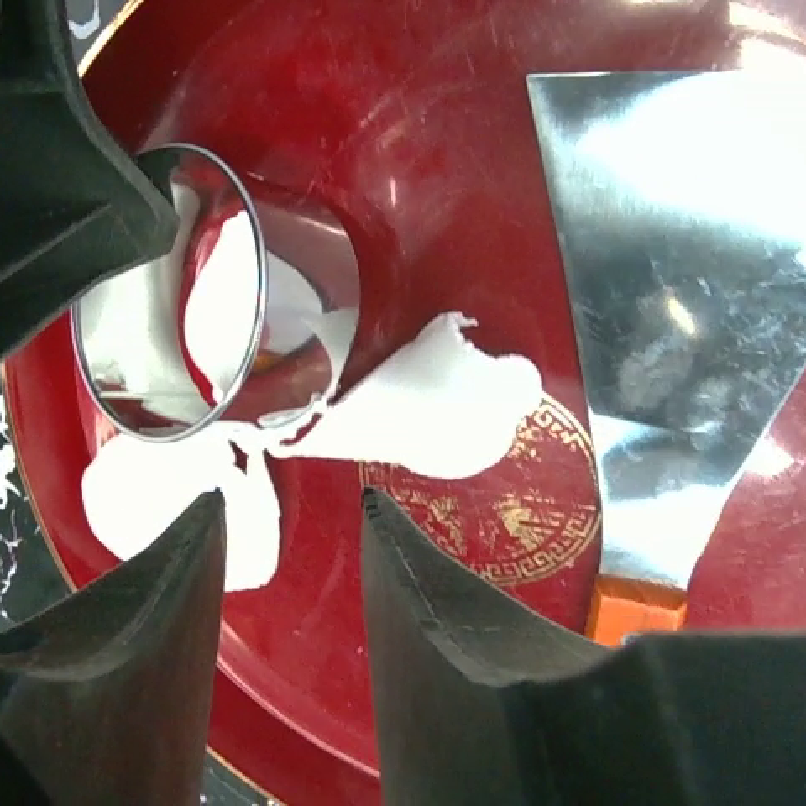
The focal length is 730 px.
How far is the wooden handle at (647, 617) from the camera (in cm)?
18.2
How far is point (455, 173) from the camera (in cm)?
17.6
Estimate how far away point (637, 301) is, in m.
0.172
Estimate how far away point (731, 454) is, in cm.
17.8
